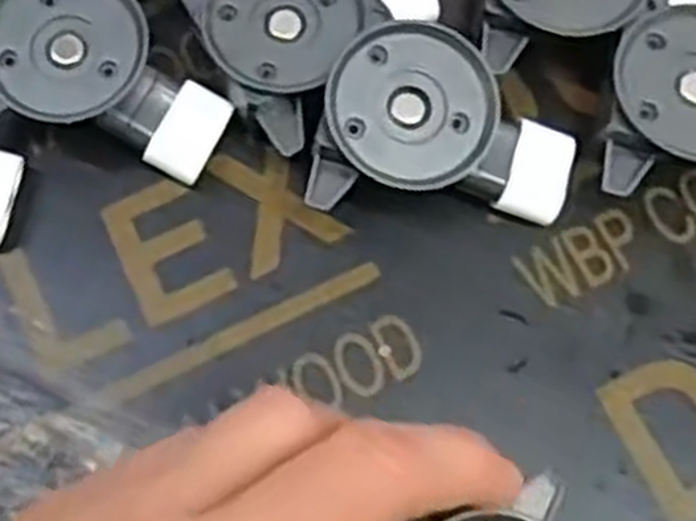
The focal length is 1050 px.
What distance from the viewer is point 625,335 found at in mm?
283

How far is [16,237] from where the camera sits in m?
0.281

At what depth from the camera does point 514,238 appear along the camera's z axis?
0.288 meters

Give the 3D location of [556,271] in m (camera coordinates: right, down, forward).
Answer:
(0.054, 0.002, 0.286)

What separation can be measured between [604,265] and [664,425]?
0.138ft

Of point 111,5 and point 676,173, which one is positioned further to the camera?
point 676,173

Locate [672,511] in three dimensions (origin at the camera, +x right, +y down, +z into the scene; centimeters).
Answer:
(7.7, 5.9, 27.2)

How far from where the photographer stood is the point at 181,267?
281 millimetres

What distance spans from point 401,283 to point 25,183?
0.348 ft

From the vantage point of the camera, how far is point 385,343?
0.915ft

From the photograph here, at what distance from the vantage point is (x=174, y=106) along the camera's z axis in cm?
27.6

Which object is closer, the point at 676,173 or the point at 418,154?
the point at 418,154

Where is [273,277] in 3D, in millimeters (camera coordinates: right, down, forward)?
(-20, 4, 282)

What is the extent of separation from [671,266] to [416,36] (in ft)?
0.297

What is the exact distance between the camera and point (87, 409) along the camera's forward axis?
26.8 centimetres

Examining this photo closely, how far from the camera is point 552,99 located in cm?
30.2

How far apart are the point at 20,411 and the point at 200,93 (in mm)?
95

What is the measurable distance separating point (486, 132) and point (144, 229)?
94 millimetres

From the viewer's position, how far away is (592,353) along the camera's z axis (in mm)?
281
